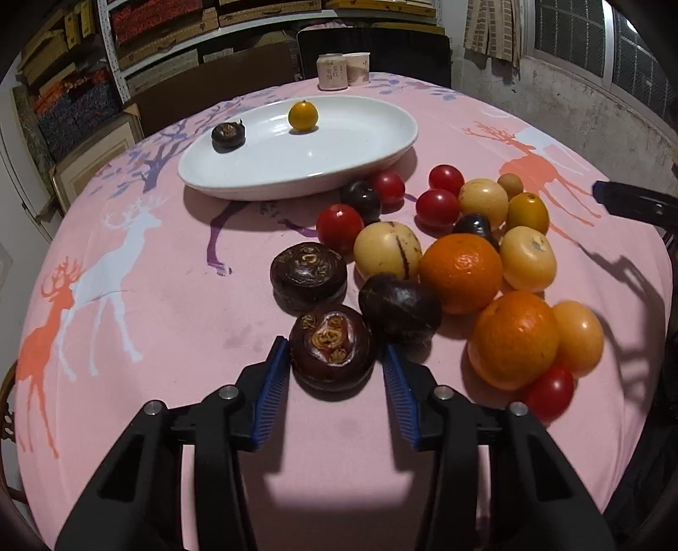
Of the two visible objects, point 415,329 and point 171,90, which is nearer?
point 415,329

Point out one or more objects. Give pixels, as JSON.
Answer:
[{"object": "dark water chestnut", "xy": [332, 346]}]

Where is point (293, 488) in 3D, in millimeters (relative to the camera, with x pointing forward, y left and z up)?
(87, 19, -92)

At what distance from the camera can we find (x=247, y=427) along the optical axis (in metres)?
0.06

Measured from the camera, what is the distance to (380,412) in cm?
10.7

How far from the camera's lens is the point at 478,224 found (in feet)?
0.46

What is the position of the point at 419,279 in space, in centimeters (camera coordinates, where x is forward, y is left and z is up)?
(13.5, -4.5, 0.0)

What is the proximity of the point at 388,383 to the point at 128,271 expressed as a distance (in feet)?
0.73

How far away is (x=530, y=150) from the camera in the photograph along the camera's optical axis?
0.867ft

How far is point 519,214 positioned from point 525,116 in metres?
1.57

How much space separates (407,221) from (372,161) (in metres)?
0.05

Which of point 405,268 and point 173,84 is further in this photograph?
point 173,84

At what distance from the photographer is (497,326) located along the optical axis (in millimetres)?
92

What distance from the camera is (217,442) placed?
5.4cm

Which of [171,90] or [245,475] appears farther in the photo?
[171,90]

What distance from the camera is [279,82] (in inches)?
41.39

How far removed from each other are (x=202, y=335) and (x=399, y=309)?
0.11m

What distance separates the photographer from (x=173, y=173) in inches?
11.08
